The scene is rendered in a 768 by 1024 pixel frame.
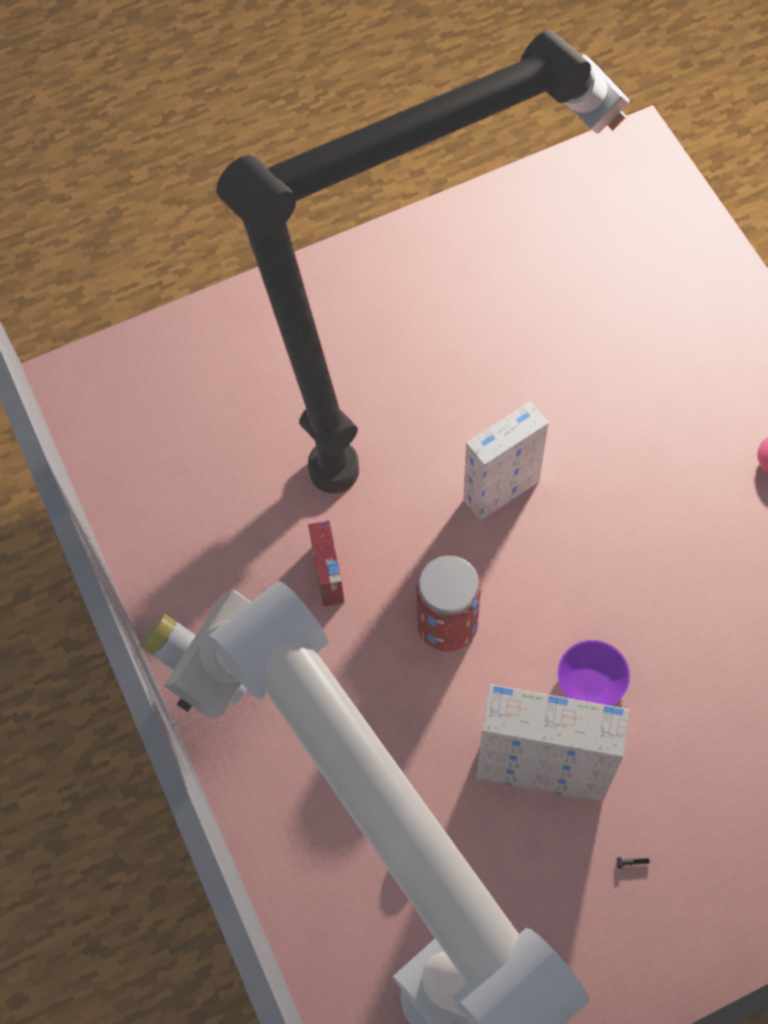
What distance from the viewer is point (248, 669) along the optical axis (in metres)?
1.313

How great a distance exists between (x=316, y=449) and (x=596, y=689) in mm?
476

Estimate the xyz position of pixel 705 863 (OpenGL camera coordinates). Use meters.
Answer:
(0.388, -0.424, -1.782)

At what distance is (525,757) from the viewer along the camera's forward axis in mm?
1703

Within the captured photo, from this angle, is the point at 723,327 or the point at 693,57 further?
the point at 693,57

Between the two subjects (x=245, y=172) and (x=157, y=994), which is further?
(x=157, y=994)

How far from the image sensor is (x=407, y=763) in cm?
184.4

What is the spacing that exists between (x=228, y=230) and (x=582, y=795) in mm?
1535

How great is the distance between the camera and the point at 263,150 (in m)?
2.998

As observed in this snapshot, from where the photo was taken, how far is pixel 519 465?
190.4 centimetres

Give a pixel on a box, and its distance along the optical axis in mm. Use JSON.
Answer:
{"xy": [326, 563], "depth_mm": 1878}

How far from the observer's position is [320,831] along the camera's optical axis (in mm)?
1811

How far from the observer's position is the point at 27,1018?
7.569 feet

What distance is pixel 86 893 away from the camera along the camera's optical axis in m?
2.385

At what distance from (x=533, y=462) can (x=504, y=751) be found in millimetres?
414

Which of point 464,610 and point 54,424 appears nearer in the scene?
point 464,610

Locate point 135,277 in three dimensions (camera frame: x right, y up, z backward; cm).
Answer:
(-48.4, 45.7, -287.8)

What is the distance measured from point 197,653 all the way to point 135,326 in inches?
31.75
